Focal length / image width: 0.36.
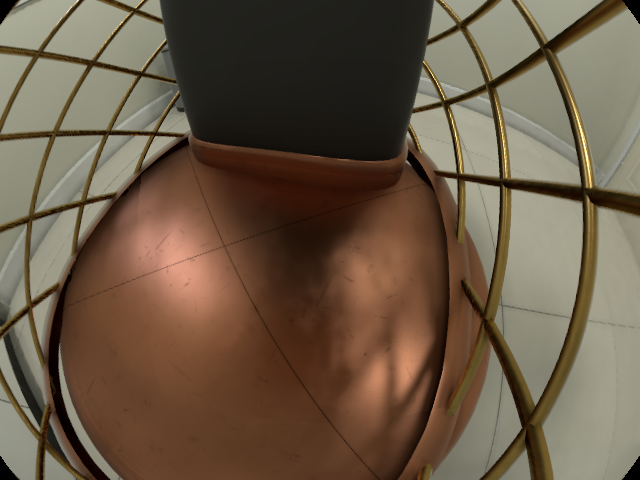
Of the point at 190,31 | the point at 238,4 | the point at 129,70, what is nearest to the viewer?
the point at 238,4

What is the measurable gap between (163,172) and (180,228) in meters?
0.130

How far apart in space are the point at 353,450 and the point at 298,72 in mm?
281

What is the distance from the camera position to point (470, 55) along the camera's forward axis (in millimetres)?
778

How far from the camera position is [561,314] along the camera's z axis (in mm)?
328

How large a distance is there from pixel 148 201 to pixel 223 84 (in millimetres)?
171

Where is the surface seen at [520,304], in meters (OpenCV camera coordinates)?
(0.434, 0.140, 0.358)

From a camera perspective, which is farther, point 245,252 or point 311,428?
point 245,252

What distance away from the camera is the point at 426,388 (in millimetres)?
130

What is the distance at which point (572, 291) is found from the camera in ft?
1.177

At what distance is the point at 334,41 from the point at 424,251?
0.193 meters

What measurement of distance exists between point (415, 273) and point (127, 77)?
1312mm

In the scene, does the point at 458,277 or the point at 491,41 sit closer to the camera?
the point at 458,277

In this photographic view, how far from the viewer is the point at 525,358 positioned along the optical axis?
289mm

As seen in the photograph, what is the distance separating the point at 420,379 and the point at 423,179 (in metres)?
0.227

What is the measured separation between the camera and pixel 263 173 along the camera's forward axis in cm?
25.0

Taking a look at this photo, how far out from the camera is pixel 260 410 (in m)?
0.122

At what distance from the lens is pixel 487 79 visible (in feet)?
0.410

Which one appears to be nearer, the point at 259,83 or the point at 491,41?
the point at 259,83

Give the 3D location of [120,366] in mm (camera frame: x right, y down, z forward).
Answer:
(-169, 107, 124)

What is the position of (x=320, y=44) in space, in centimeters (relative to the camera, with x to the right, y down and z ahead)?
(0.0, -14.8, 13.2)

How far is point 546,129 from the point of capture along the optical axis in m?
0.852

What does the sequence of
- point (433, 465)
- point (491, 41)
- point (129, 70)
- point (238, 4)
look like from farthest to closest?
point (491, 41) > point (129, 70) > point (238, 4) > point (433, 465)
